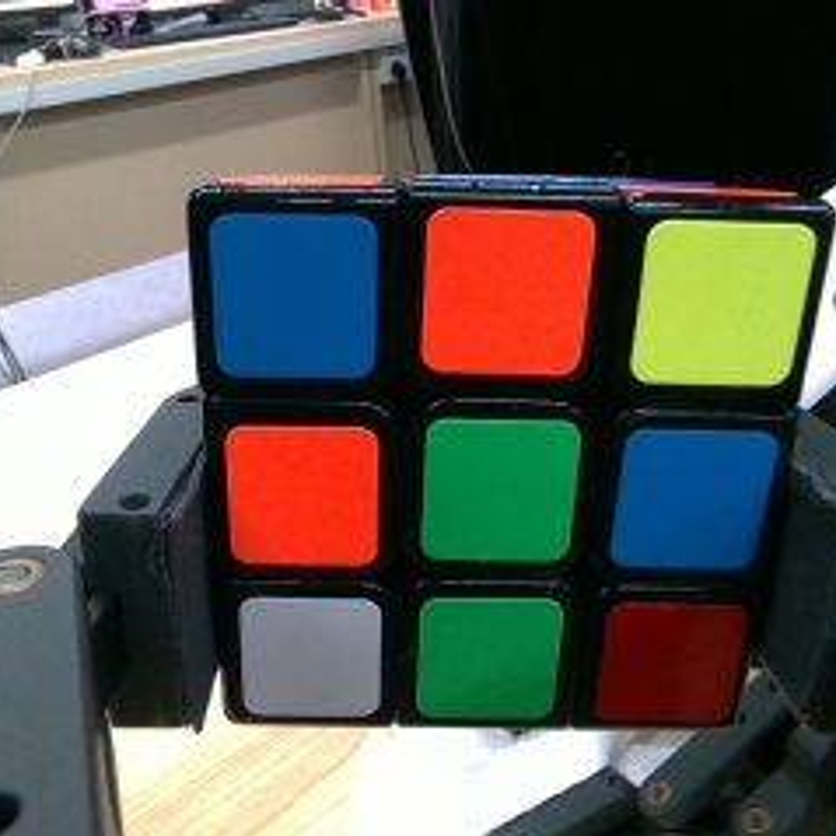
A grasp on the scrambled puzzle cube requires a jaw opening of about 64 mm.
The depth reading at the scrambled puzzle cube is 84 mm.
